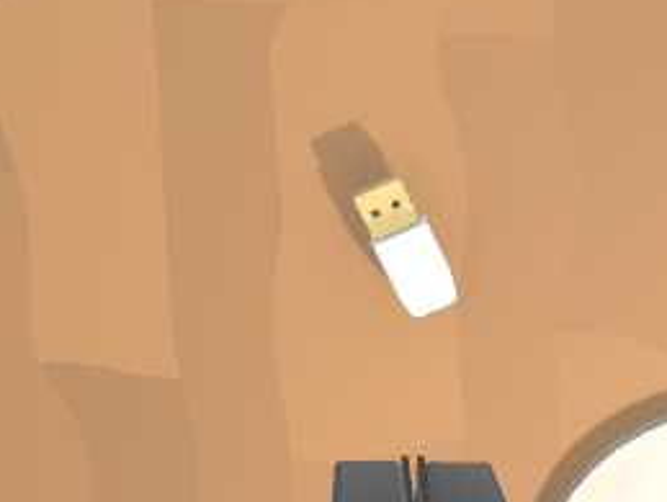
1. Tell me the distance from the camera to the plug @ (405, 245).
Options: 0.186 m | 0.937 m | 0.318 m | 0.546 m
0.318 m
2. What's the camera's distance to the spot at (534, 37)?
Options: 0.162 m | 0.309 m | 0.592 m | 0.085 m
0.309 m
3. Tell me how far into the scene the spot at (204, 366) sits, measured from the camera.
Options: 0.236 m | 0.342 m
0.342 m
